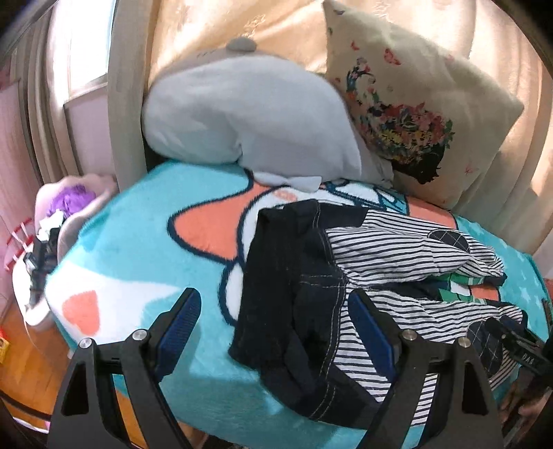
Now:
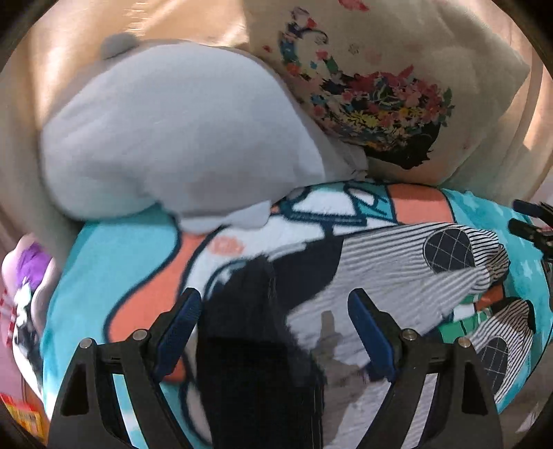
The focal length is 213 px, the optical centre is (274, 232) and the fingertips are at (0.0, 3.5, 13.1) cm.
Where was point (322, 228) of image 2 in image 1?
[354, 203]
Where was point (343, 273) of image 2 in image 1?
[366, 225]
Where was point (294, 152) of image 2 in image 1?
[344, 146]
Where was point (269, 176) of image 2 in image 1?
[325, 158]
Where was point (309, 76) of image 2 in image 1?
[361, 102]
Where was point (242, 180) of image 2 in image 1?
[306, 154]
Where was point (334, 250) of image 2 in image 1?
[362, 213]
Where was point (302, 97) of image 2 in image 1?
[354, 116]
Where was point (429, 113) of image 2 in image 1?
[436, 137]
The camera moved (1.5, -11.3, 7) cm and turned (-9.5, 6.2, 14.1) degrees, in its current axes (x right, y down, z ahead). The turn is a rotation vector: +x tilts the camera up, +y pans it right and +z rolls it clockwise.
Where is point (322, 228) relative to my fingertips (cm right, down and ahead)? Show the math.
In image 1: (354, 203)
Lens distortion: small
With the camera's turn undone = (354, 203) rotated by (9.5, -6.2, -14.1) degrees = (318, 151)
Disparity in y = 151 - 228 = -77 px
Pixels from centre = 151 - 232 = -81 px
Depth = (focal length * move down - pixels from centre * move ahead) / disparity = (213 * (-11.3) - (-81) * 7) / (-77) = (-2406.9 - (-567)) / (-77) = -1839.9 / (-77) = 23.9 cm
Right of the camera = (x - centre x) * depth / focal length = (322 - 274) * 23.9 / 213 = 5.4 cm
Down from the camera = (y - centre y) * depth / focal length = (228 - 232) * 23.9 / 213 = -0.4 cm
From the fingertips = (right, down, depth) - fingertips = (5.4, -0.4, 23.9) - (0.0, 3.5, 13.1) = (5.4, -3.9, 10.8) cm
Is that point where the fingertips would close? no
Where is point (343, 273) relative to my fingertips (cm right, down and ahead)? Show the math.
In image 1: (366, 225)
Lens distortion: small
With the camera's turn undone = (366, 225) rotated by (9.5, -6.2, -14.1) degrees = (333, 171)
Disparity in y = 171 - 273 = -102 px
Pixels from centre = 171 - 232 = -61 px
Depth = (focal length * move down - pixels from centre * move ahead) / disparity = (213 * (-11.3) - (-61) * 7) / (-102) = (-2406.9 - (-427)) / (-102) = -1979.9 / (-102) = 19.4 cm
Right of the camera: about 6.6 cm
Down from the camera: about 4.0 cm
From the fingertips = (right, down, depth) - fingertips = (6.6, 4.0, 19.4) - (0.0, 3.5, 13.1) = (6.6, 0.5, 6.3) cm
Is that point where the fingertips would close? no
